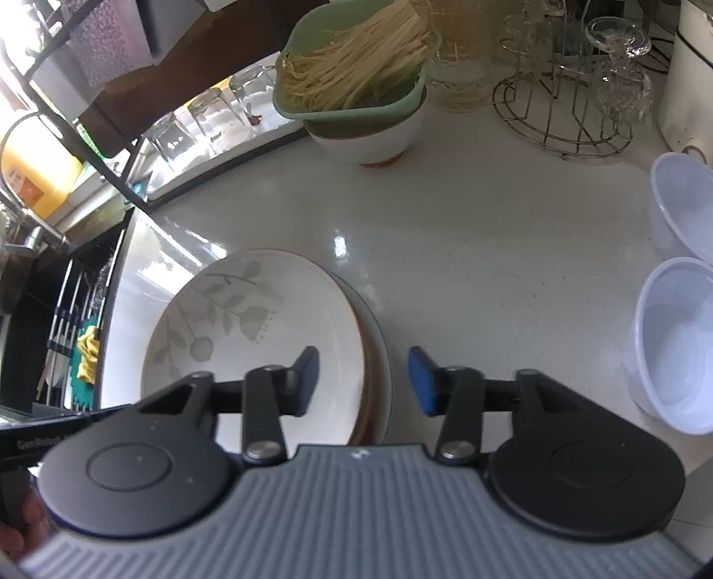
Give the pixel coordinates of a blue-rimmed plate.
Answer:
[379,352]

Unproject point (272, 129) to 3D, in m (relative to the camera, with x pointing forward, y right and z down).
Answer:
(0.365, -0.108, -0.175)

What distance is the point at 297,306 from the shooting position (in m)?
0.19

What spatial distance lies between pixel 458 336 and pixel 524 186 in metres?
0.15

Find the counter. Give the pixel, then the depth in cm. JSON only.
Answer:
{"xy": [490, 250], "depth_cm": 24.5}

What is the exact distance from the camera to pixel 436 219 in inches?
10.70

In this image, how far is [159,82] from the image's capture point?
31.2 cm

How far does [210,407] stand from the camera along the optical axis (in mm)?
77

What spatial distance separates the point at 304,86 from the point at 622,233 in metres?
0.30

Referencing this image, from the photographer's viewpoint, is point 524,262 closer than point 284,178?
Yes

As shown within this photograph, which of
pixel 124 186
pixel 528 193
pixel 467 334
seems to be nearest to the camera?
pixel 467 334

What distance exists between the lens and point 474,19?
0.25 metres

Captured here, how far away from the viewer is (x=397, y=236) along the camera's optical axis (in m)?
0.28

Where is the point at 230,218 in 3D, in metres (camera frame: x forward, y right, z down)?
(0.349, -0.148, -0.063)

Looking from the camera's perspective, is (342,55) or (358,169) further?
(358,169)

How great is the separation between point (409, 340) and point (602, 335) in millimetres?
146

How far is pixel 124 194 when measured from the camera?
1.201 feet

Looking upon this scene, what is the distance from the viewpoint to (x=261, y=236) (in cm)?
32.0

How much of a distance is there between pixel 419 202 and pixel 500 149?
0.10 metres
